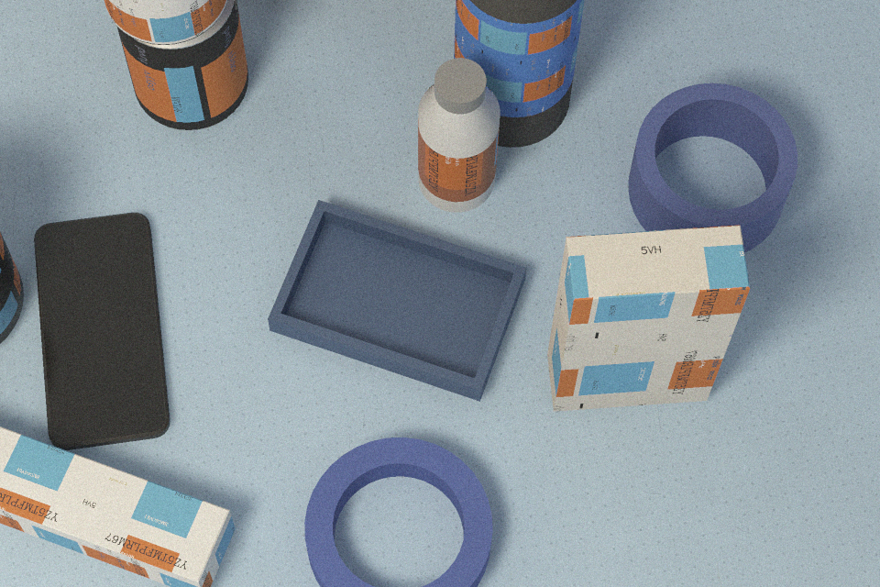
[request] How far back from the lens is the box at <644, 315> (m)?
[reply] 1.044 metres
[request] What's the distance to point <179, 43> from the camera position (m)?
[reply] 1.148 metres
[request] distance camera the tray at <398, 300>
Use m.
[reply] 1.197 metres
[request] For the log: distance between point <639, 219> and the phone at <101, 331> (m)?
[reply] 0.341 metres
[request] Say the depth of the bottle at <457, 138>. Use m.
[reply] 1.141 metres
